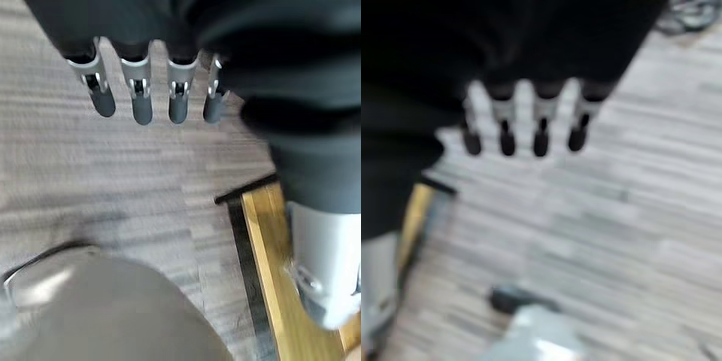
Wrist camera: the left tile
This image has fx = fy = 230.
Question: How far is the spot at x=286, y=319 from me, looking through this camera?
Answer: 57.7 centimeters

Question: How far away does the spot at x=248, y=214 sit from the point where this was shot?
Answer: 63.6 centimeters

Question: Could you tell me how far apart the spot at x=248, y=214 and the spot at x=5, y=299 really are?
Answer: 58.4 centimeters

Question: Quick check: how far is the spot at x=20, y=203 from the spot at x=70, y=82?
Answer: 34.9 centimeters

Question: I need to know: is the spot at x=1, y=203 over 30 centimeters from the camera?
Answer: yep

Question: quick q: the spot at x=70, y=82 under 30 centimeters from the cam?
Answer: nope

Question: Out of the spot at x=126, y=45 and the spot at x=5, y=299, which one is the farther away?
Answer: the spot at x=5, y=299

Question: Find the depth of the spot at x=20, y=203.
Answer: 50.2 centimeters

